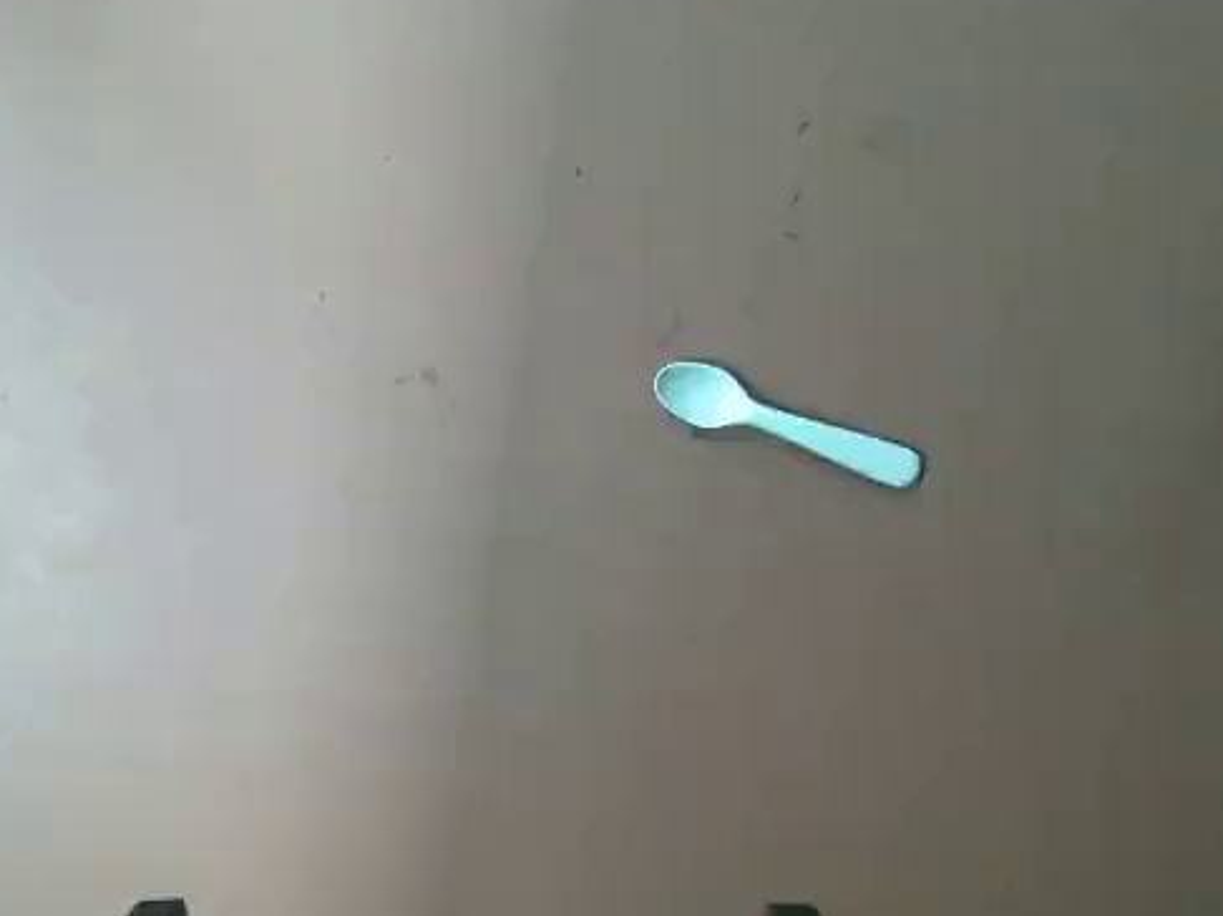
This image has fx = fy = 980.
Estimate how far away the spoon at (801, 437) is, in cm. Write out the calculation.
True span: about 15.9 cm
Edge pixels: (655, 375), (915, 485)
Apparent span = sqrt((915 - 655)^2 + (485 - 375)^2) = 282 px
Distance from the camera = focal length * true span / apparent span = 980 * 15.9 / 282 = 55.3 cm
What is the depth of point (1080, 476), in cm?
54.5
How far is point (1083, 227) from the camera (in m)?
0.517
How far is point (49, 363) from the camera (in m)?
0.554
